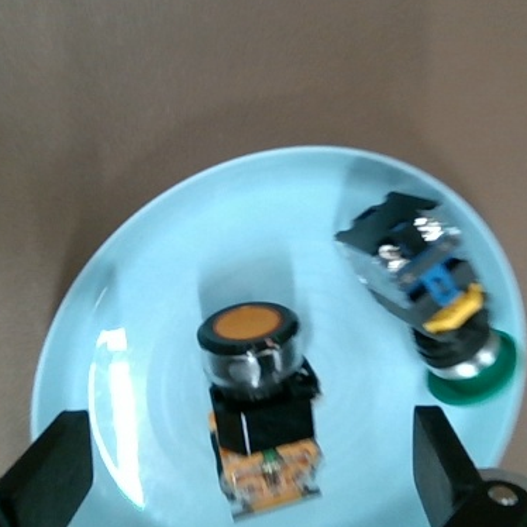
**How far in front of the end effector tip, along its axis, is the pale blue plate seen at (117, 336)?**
About 2.9 cm.

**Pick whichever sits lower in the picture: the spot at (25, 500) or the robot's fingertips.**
The spot at (25, 500).

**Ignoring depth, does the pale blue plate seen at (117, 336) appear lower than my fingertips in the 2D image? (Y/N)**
N.

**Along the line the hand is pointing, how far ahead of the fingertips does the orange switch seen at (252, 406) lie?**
About 1.6 cm.

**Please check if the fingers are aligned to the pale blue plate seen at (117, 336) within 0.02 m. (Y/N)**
N.

